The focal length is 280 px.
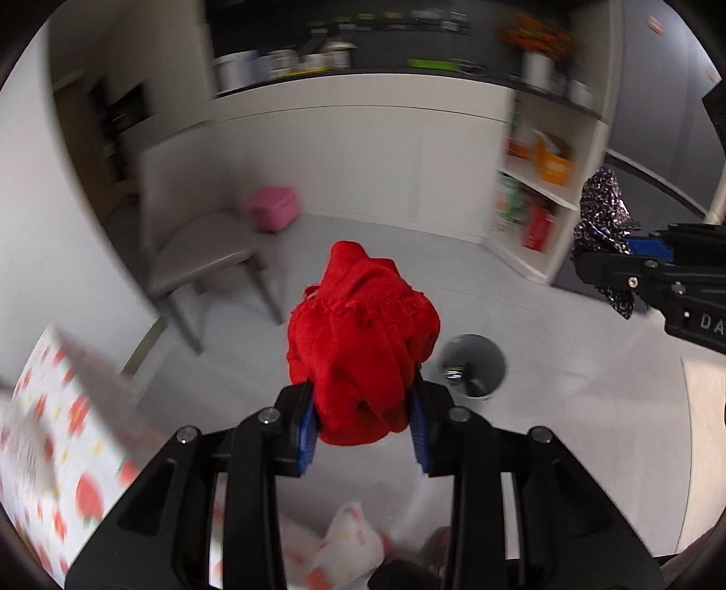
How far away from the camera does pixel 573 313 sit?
1.127 metres

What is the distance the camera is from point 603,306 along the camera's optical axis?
3.722 feet

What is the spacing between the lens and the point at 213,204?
105.9cm

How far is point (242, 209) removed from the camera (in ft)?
3.446

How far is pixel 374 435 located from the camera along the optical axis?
95 mm

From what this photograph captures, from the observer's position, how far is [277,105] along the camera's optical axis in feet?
4.195

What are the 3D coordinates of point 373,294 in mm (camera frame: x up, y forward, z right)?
(0, 102, 3)

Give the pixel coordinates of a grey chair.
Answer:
(200, 259)

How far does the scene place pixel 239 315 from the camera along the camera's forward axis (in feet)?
4.194

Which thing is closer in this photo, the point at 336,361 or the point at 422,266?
the point at 336,361

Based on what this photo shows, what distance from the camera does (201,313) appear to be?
1296mm

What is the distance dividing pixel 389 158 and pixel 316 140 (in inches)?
17.15

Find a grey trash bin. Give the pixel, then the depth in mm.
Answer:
(474, 366), 914 mm

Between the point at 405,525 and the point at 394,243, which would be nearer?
the point at 405,525

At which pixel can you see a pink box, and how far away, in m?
(272,207), 1.526 m

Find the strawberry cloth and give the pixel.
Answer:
[59, 436]

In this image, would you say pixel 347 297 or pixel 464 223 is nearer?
pixel 347 297

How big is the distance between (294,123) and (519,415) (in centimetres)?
179.9

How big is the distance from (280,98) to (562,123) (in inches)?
61.63

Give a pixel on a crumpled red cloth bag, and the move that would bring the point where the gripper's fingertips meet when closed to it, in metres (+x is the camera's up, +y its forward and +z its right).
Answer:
(363, 345), offset (0.018, -0.042, 0.000)

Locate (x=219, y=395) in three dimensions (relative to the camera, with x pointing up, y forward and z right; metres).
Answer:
(-0.422, 0.993, -0.600)

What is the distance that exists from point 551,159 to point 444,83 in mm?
615
